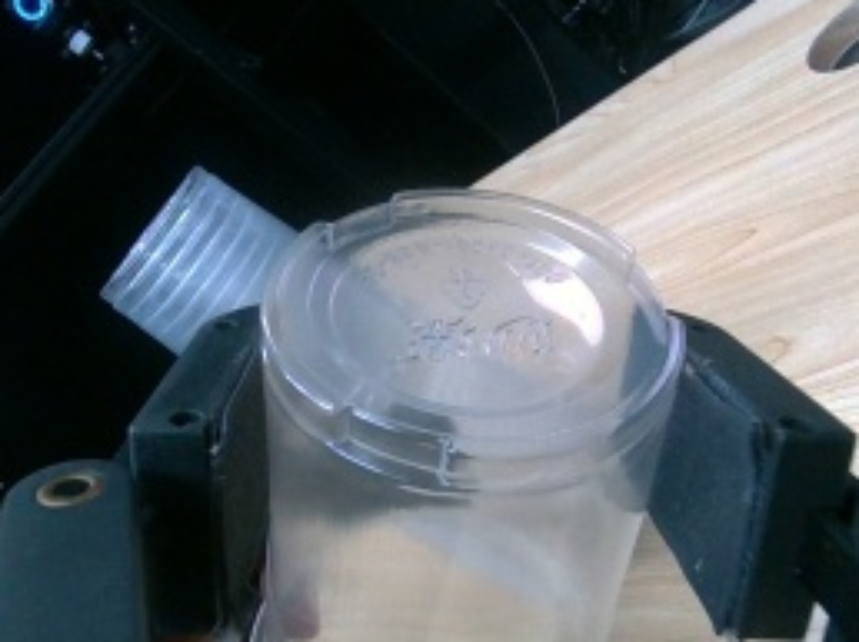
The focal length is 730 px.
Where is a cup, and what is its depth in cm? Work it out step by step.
Position in the image: (474, 340)
Edge pixels: (270, 456), (649, 467)
Apparent size = √((649 - 270)² + (467 - 456)²) = 379 px
Actual size ≈ 4.8 cm
Distance = focal length · actual size / apparent size = 730 · 4.8 / 379 = 9.2 cm
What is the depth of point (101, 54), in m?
1.339
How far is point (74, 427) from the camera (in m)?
1.347
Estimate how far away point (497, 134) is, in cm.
151.9
